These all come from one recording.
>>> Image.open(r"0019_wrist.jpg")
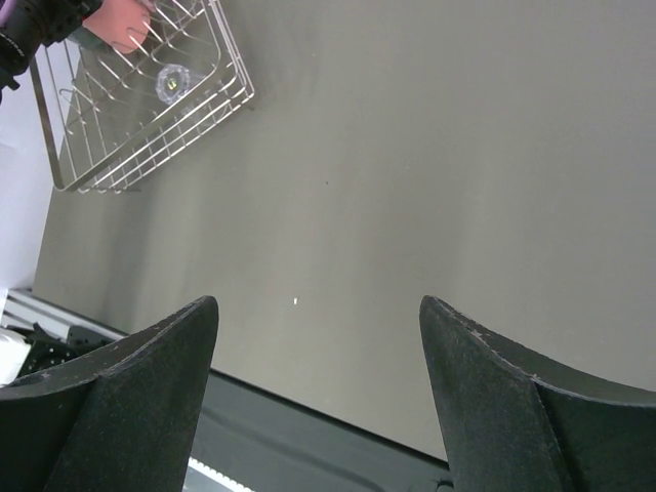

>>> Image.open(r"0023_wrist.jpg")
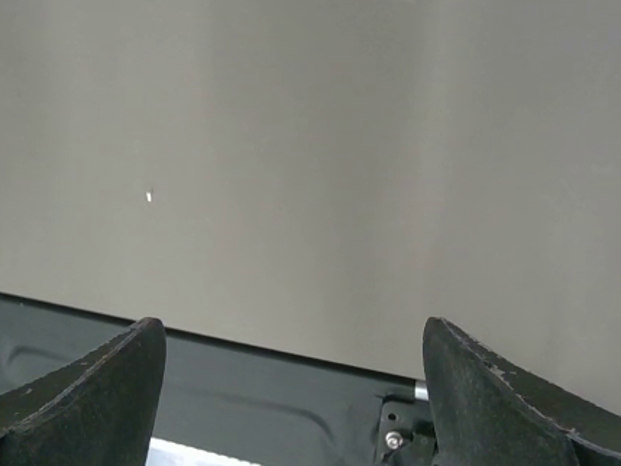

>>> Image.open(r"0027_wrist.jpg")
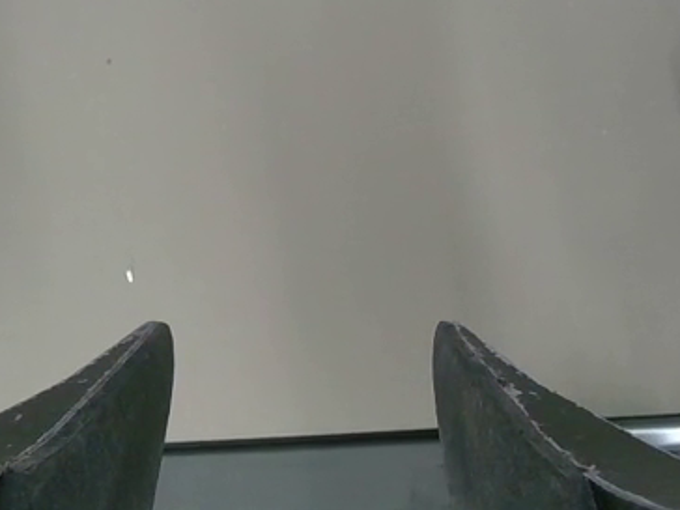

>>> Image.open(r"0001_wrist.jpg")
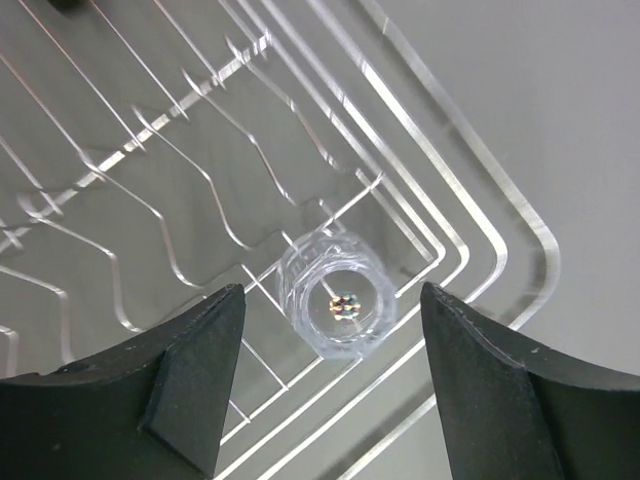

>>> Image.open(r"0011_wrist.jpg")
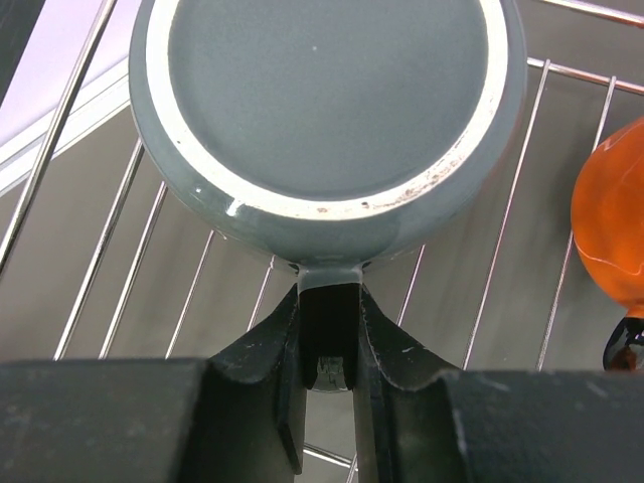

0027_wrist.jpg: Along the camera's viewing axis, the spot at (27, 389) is 54 centimeters out.
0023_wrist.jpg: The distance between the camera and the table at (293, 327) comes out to 46 centimeters.
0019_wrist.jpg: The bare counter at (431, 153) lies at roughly 44 centimeters from the camera.
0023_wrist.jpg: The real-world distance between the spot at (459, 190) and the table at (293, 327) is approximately 17 centimeters.
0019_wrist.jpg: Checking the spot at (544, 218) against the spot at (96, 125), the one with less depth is the spot at (544, 218).
